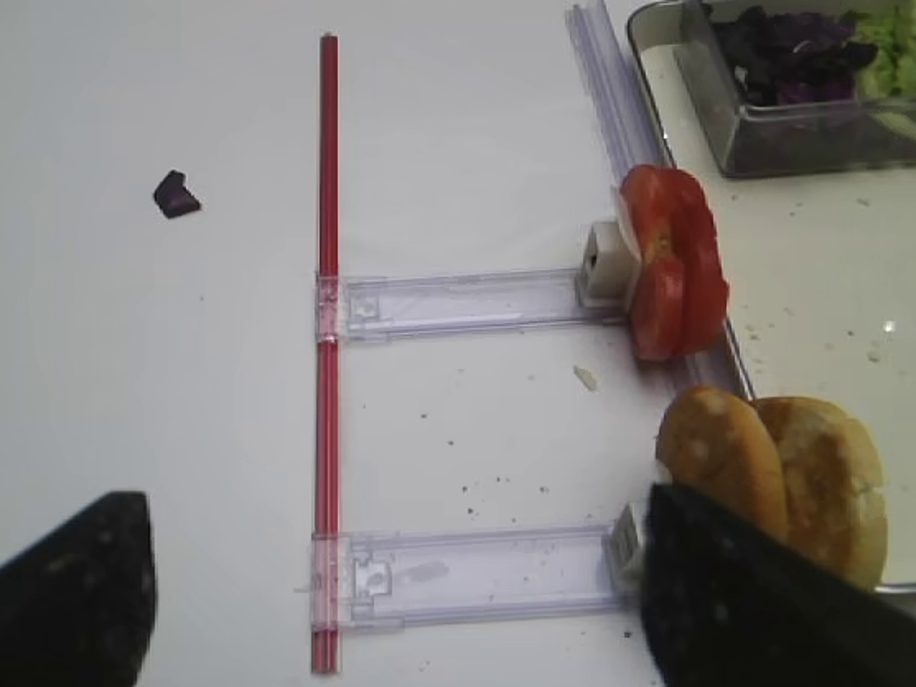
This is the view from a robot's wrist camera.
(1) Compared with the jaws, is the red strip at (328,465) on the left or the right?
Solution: Left.
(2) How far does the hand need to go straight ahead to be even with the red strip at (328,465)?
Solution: 0.216 m.
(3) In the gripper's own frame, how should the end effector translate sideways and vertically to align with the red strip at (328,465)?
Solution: Left by 0.028 m, down by 0.107 m.
